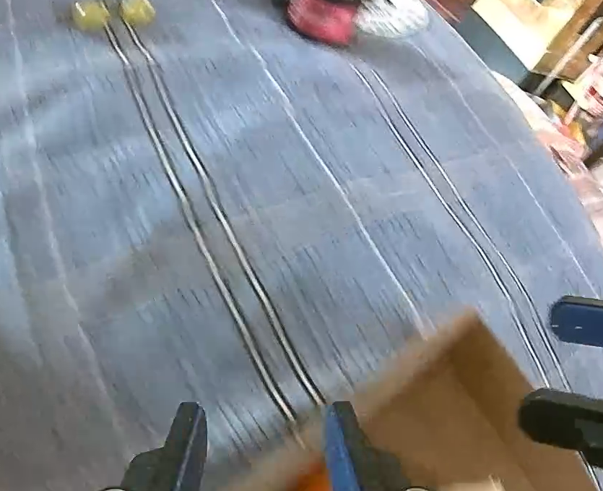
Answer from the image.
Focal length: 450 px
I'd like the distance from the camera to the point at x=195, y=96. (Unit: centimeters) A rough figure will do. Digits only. 27
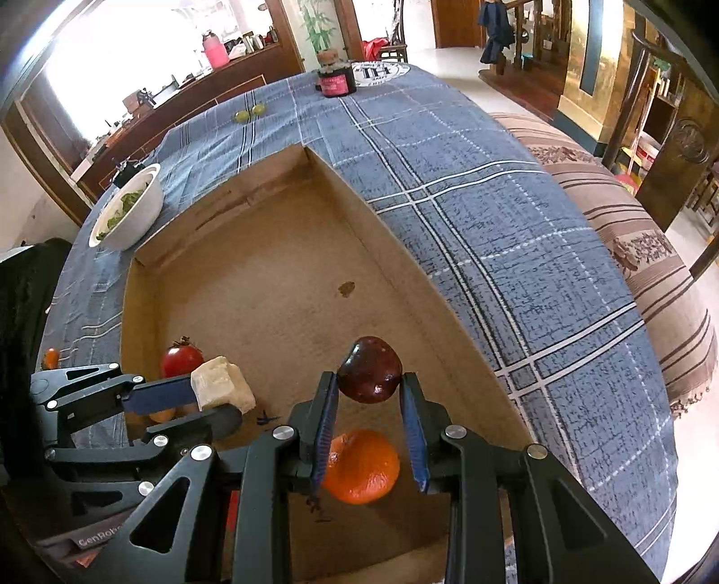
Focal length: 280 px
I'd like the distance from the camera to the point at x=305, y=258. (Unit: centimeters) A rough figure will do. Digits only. 20
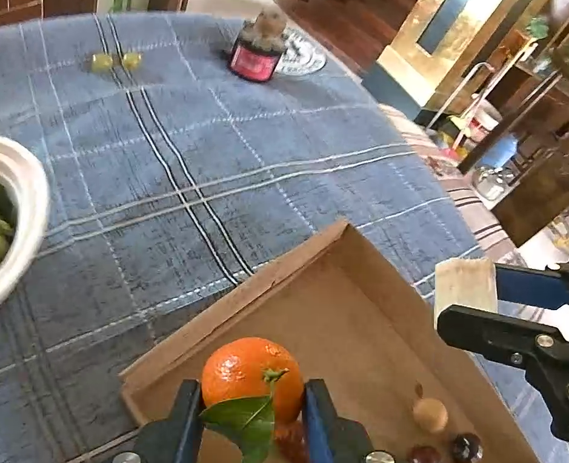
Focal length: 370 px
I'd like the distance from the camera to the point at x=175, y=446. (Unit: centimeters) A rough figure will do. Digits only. 8
